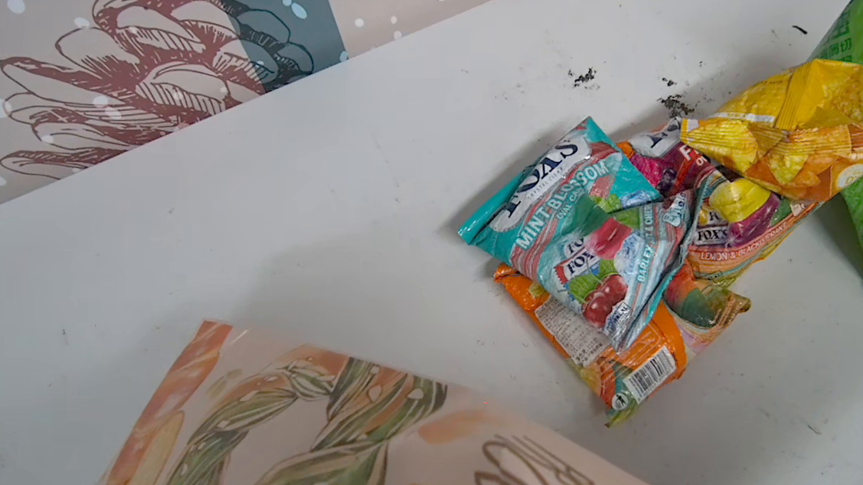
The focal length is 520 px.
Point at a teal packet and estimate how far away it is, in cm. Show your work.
Pixel: (578, 223)
Opposite edges: (520, 174), (667, 281)
Size in pixels = √((667 - 520)² + (281 - 174)²) = 182 px
Physical size ≈ 12.7 cm
Distance from the camera = focal length × physical size / size in pixels = 520 × 12.7 / 182 = 36.3 cm
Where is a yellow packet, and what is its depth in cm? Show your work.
Pixel: (818, 125)
Opposite edges: (778, 74), (837, 192)
Size in pixels = √((837 - 778)² + (192 - 74)²) = 132 px
Physical size ≈ 8.3 cm
Distance from the camera = focal length × physical size / size in pixels = 520 × 8.3 / 132 = 32.7 cm
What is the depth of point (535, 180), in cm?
37.6
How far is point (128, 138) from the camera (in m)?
0.474
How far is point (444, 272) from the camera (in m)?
0.405
